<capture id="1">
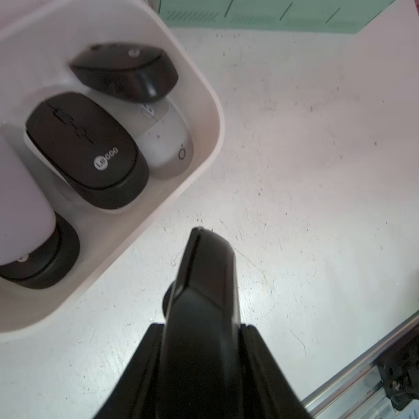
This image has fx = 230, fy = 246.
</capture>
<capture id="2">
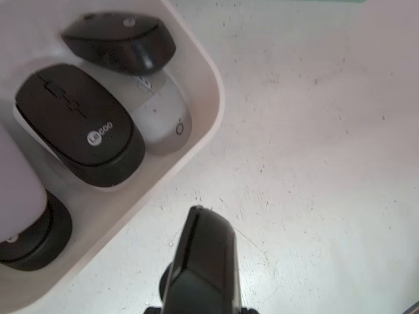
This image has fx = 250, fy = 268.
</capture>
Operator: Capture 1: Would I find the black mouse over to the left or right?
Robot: Left.
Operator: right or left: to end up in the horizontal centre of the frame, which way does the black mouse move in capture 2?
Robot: Right.
